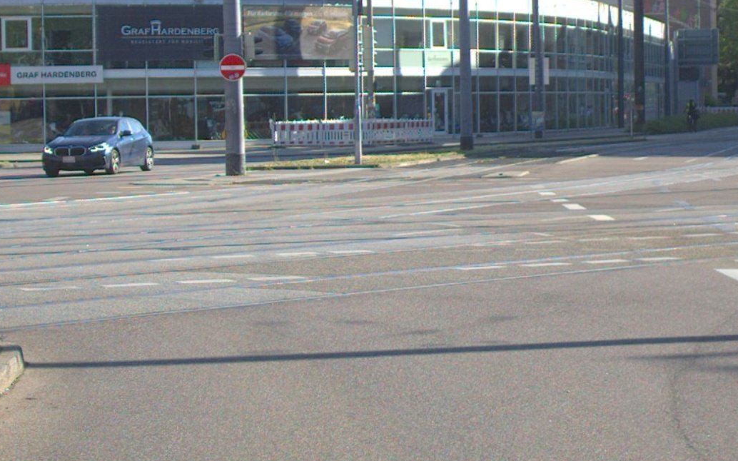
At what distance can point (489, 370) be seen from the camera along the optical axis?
49.1 ft

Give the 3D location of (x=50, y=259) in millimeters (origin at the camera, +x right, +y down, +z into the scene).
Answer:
(-3272, 294, 25127)

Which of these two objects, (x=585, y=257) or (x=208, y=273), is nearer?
(x=208, y=273)

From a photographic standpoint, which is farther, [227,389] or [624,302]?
[624,302]

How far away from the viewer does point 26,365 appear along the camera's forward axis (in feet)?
45.3

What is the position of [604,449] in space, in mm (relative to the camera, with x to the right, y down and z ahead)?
(1109, 1028, 11572)

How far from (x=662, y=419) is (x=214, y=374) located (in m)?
3.12

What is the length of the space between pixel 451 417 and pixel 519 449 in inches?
45.1

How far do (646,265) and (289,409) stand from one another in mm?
10749

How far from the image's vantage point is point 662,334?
17249 millimetres

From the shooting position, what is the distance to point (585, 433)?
478 inches

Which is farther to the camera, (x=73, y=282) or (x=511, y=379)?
(x=73, y=282)

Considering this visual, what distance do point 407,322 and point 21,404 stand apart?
5.53 metres

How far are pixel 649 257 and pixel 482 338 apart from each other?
733 centimetres

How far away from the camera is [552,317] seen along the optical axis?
18387mm

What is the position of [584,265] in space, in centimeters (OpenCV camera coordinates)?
(205, 33, 2320)

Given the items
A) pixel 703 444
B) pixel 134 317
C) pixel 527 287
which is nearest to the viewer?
pixel 703 444

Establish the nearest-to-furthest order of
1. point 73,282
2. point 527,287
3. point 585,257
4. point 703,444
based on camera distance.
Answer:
point 703,444 < point 527,287 < point 73,282 < point 585,257

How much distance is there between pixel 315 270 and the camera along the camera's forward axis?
76.7ft

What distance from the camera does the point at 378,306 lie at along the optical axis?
1914 centimetres

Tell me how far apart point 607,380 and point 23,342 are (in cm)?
404

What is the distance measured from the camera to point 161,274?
75.6 feet

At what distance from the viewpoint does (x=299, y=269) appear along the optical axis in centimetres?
2336
